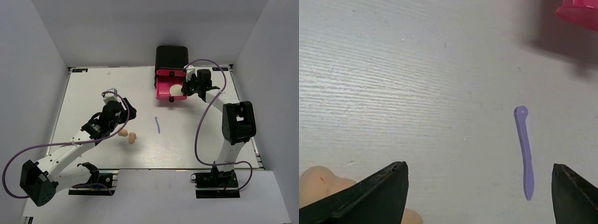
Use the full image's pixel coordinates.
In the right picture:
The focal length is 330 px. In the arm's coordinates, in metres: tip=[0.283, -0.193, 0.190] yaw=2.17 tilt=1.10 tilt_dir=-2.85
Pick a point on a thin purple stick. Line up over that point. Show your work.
Thin purple stick: at (524, 151)
Going straight down, the gripper lands at: (387, 172)
Gap right in the image ≈ 0.148 m
Gap up in the image ≈ 0.025 m
Image right, in the arm's axes = (cos(yaw), sin(yaw)) = (cos(2.17), sin(2.17)) = (-0.564, 0.826)
Image up, in the arm's axes = (-sin(yaw), cos(yaw)) = (-0.826, -0.564)
Move = gap right * image right + gap up * image up = 0.148 * (-0.564, 0.826) + 0.025 * (-0.826, -0.564) = (-0.104, 0.108) m
New position = tip + move = (0.283, -0.193) + (-0.104, 0.108) = (0.179, -0.085) m
Length of the move = sqrt((-0.104)^2 + 0.108^2) = 0.150 m
Lined up before moving (within 0.02 m)? 0.150 >= 0.02, so no
